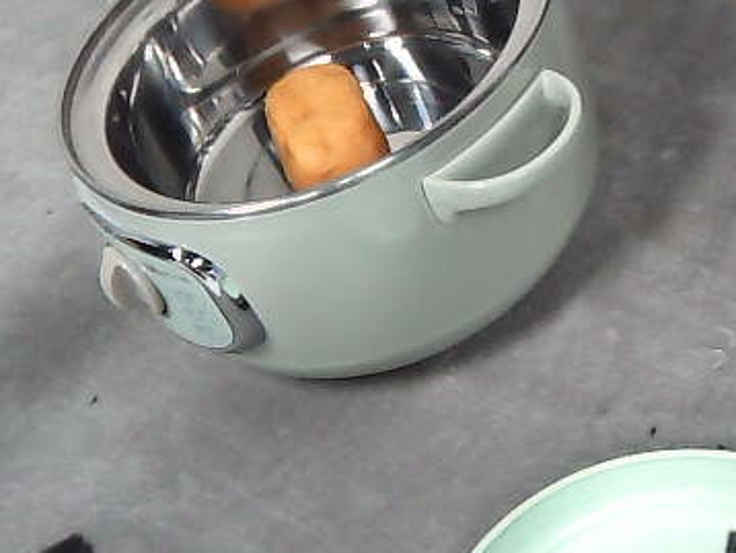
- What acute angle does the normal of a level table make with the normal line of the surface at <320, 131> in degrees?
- ~14°
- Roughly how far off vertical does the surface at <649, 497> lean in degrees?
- ~57°
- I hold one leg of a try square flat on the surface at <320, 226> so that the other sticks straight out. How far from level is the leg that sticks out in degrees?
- ~7°
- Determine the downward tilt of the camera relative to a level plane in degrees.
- ~46°
